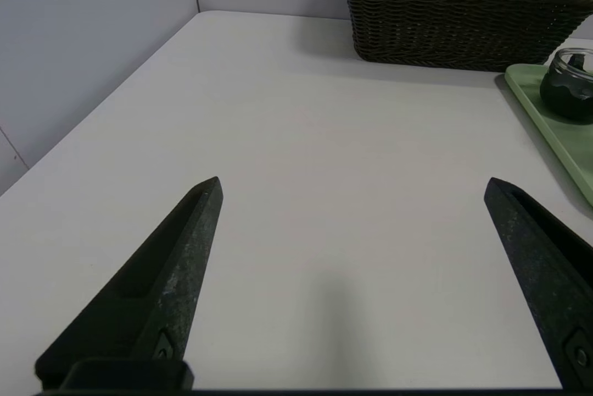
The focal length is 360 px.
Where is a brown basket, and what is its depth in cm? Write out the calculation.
Position in the image: (475, 34)
Endpoints: (353, 35), (569, 35)
Apparent size = 569 − 353 = 216 px
Physical size ≈ 23.9 cm
Depth = focal length × physical size / apparent size = 360 × 23.9 / 216 = 39.8 cm
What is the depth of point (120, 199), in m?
0.253
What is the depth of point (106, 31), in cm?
36.2
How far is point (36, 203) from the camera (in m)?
0.247
